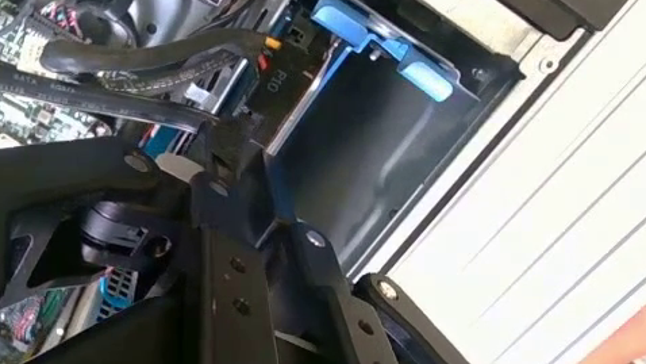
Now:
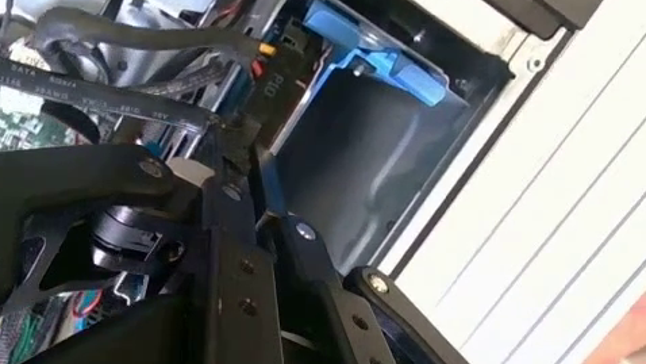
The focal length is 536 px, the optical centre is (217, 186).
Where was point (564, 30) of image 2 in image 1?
[581, 31]
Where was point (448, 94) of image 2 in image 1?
[457, 89]
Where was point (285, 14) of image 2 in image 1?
[297, 1]
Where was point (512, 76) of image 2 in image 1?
[523, 76]
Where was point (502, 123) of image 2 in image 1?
[508, 123]
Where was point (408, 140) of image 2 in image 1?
[422, 125]
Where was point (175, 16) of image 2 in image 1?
out of view
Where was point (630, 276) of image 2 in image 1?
out of view
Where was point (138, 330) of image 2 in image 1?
on the gripper
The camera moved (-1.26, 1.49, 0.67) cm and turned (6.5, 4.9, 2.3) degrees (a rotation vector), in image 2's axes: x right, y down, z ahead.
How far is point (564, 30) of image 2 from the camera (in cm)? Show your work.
Same point in image 1: (581, 31)
Lens distortion: small
Corrected for the turn = (581, 31) rotated by (-6.5, -4.9, -2.3) degrees = (505, 89)
Shift in x = 505 − 564 = -59 px
Pixels from centre = 505 − 217 = 288 px
Depth = (focal length × move right − pixels from centre × move ahead) ÷ shift = (536 × (-1.26) − 288 × 0.67) ÷ (-59) = (-675.36 − 192.96) ÷ (-59) = -868.32 ÷ (-59) = 14.7 cm
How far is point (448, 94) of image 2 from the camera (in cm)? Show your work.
Same point in image 1: (457, 89)
Lens distortion: small
Corrected for the turn = (457, 89) rotated by (-6.5, -4.9, -2.3) degrees = (398, 145)
Shift in y = 145 − 94 = 51 px
Pixels from centre = 145 − 186 = -41 px
Depth = (focal length × move down − pixels from centre × move ahead) ÷ shift = (536 × 1.49 − (-41) × 0.67) ÷ 51 = (798.64 − (-27.47)) ÷ 51 = 826.11 ÷ 51 = 16.2 cm
